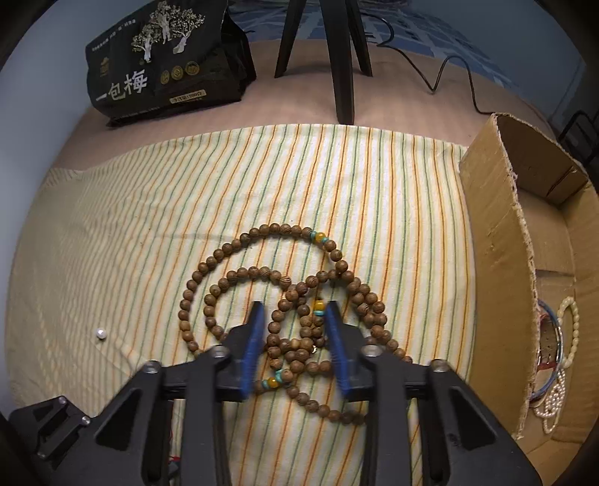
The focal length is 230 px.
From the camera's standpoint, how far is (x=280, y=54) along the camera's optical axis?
19.3 centimetres

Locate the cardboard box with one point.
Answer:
[493,262]

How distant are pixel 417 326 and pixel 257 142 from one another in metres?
0.170

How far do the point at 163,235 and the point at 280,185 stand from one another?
0.091 metres

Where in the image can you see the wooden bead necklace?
(262, 292)

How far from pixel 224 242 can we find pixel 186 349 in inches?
2.80

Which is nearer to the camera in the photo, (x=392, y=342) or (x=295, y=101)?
(x=392, y=342)

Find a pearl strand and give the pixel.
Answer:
(553,406)

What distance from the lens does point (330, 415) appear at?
9.6 cm

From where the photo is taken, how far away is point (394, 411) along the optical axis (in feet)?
0.170

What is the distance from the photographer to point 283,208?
14.4 centimetres

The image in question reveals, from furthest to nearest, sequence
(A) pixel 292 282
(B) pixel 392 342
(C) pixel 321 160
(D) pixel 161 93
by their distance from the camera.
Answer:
(D) pixel 161 93, (C) pixel 321 160, (A) pixel 292 282, (B) pixel 392 342

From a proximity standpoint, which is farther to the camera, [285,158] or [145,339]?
[285,158]

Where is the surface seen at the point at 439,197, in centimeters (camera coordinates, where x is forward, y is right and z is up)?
(13.7, 10.2, 3.7)

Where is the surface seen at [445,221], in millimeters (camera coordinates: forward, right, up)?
(130, 100, 18)

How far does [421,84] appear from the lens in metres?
0.198

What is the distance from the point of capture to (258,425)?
0.100 m

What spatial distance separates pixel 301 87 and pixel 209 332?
0.801 feet

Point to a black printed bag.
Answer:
[156, 62]

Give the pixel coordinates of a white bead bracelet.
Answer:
(571,328)

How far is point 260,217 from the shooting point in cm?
14.4

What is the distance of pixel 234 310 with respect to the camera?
125mm
